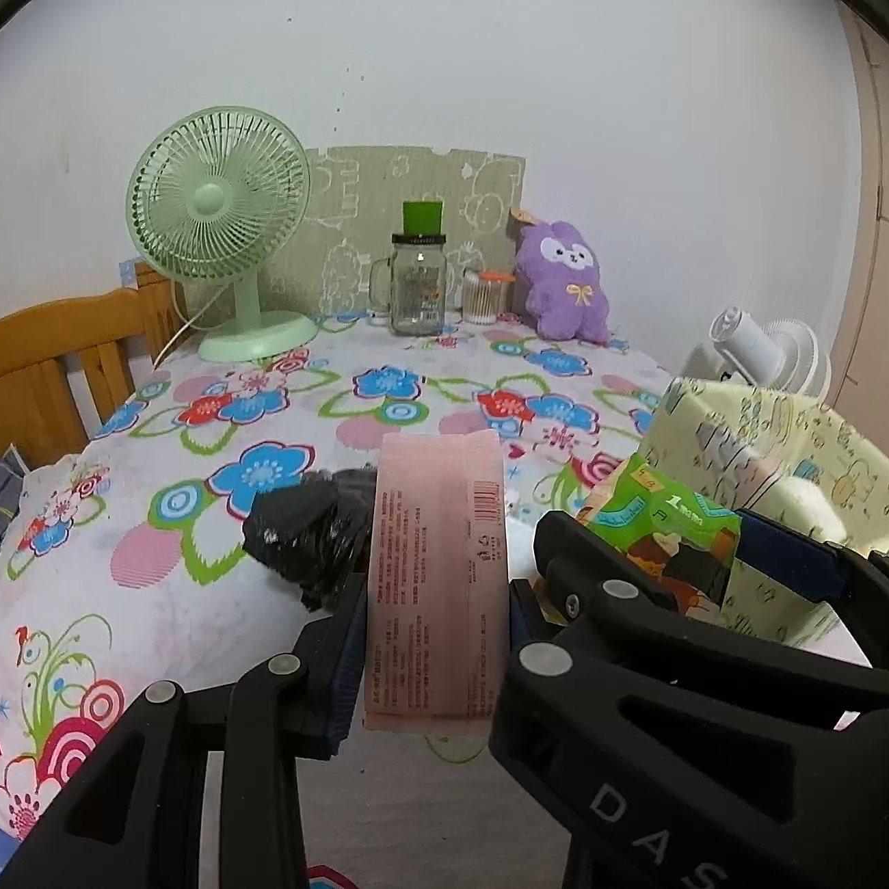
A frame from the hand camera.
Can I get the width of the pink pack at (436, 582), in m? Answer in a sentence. The pink pack at (436, 582) measures 0.038 metres across.
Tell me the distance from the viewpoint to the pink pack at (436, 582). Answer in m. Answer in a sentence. The camera is separated from the pink pack at (436, 582) by 0.109 metres.
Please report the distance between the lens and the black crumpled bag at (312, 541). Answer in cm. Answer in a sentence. The camera sees the black crumpled bag at (312, 541) at a depth of 18.1 centimetres.
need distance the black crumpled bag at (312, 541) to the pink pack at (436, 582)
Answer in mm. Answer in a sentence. The actual distance between the black crumpled bag at (312, 541) and the pink pack at (436, 582) is close to 90 millimetres.
